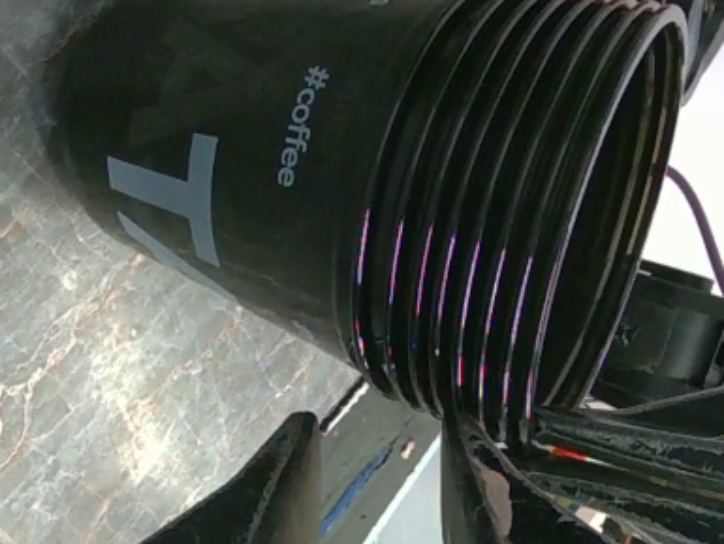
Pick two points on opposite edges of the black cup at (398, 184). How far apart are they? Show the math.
True size ≈ 13.6 cm
Opposite edges: (57, 113), (643, 235)
Size in the image = sqrt((643 - 57)^2 + (235 - 113)^2) = 599 px
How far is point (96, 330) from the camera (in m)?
0.223
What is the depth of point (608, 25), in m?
0.138
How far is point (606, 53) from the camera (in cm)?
13.4
